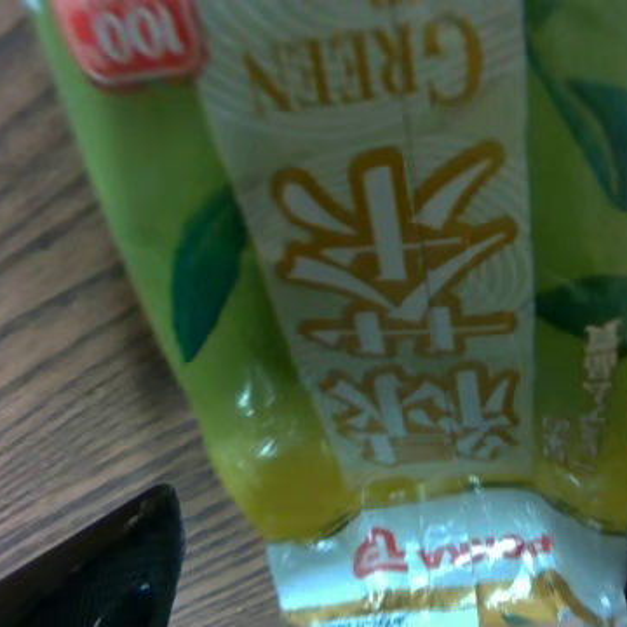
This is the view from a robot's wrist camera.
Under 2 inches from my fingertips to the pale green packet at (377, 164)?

no

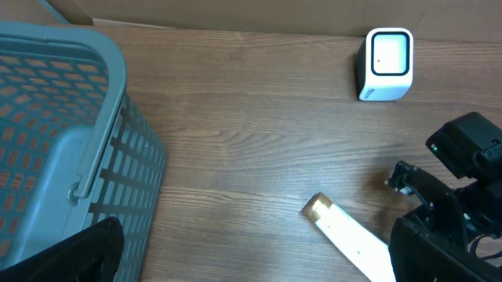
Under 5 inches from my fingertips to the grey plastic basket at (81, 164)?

no

